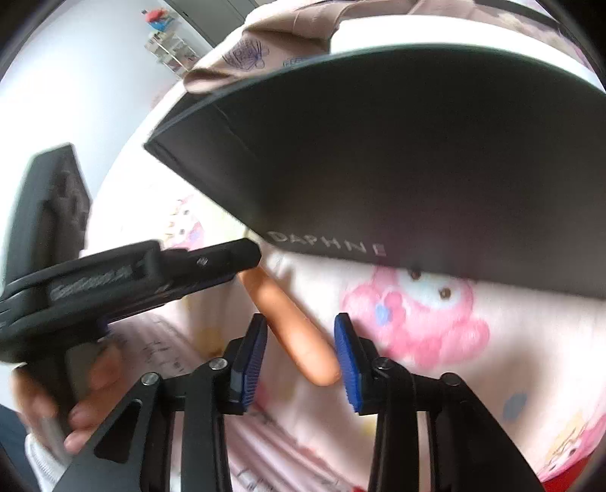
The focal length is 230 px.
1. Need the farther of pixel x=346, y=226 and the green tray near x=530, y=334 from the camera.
No green tray in view.
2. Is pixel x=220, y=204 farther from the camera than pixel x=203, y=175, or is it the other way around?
Pixel x=220, y=204.
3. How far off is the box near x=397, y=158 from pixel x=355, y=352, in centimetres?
Approximately 7.4 centimetres.
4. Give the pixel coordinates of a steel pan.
Not in the image.
